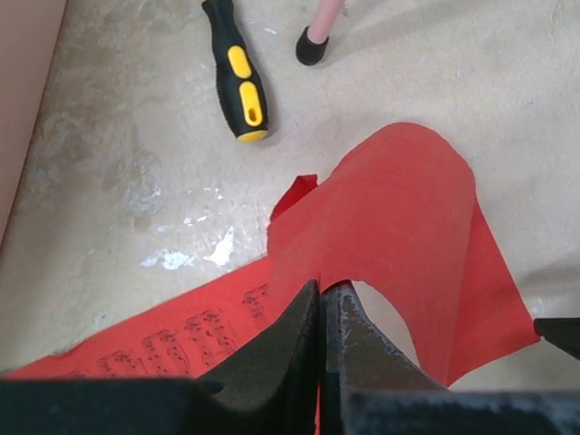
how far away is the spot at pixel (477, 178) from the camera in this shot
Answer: 342 mm
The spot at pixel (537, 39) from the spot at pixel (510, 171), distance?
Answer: 94 mm
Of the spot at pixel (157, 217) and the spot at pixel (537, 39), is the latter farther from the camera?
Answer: nope
